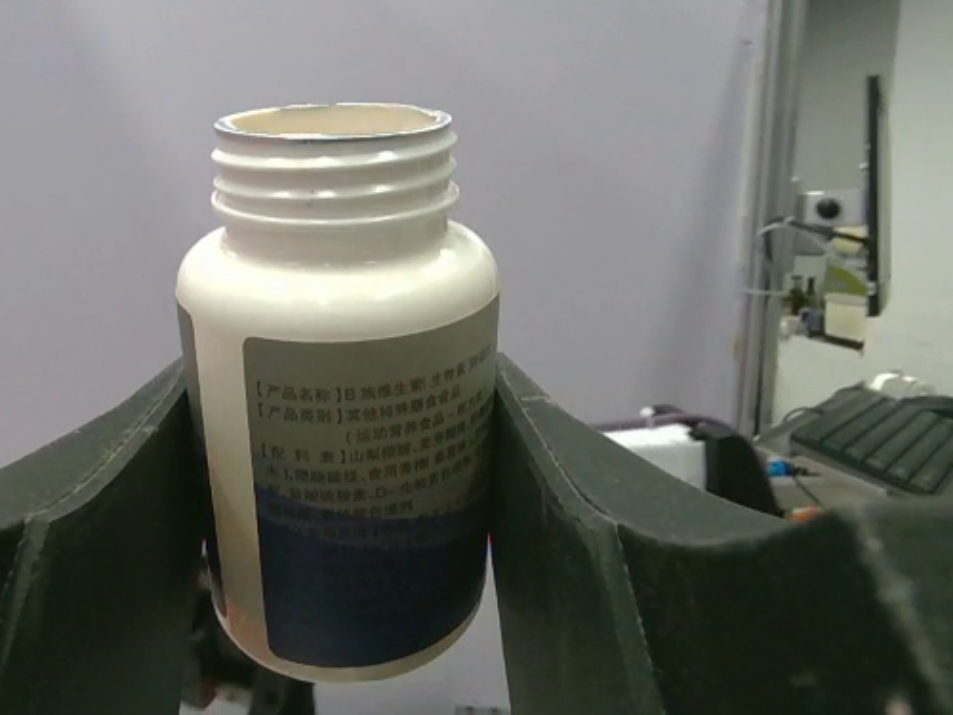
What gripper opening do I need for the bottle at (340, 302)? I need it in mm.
44 millimeters
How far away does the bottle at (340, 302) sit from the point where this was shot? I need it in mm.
91 millimeters
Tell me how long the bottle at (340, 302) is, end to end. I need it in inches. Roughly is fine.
3 inches
